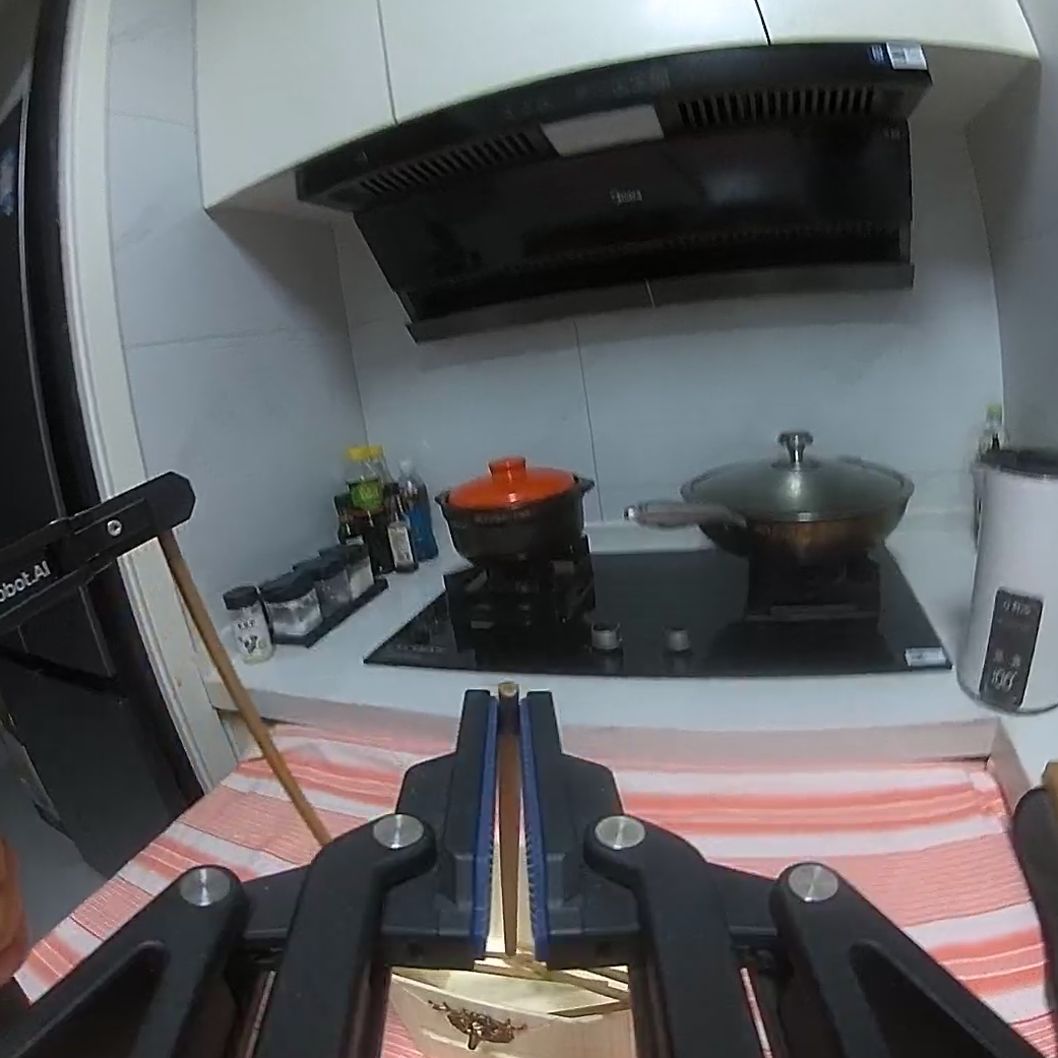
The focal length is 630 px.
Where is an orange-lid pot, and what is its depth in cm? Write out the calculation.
Position in the image: (511, 483)
Edge pixels: (451, 489), (573, 475)
Size in the image = √((573 − 451)² + (489 − 475)²) = 123 px
Real size ≈ 18.3 cm
Distance from the camera = focal length × real size ÷ size in the image = 630 × 18.3 ÷ 123 = 93.7 cm
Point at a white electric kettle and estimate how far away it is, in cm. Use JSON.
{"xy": [1031, 625], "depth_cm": 41.9}
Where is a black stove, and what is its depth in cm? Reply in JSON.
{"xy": [664, 611], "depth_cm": 83.8}
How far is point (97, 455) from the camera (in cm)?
70.4
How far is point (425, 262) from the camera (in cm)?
95.7
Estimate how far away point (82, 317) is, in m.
0.651
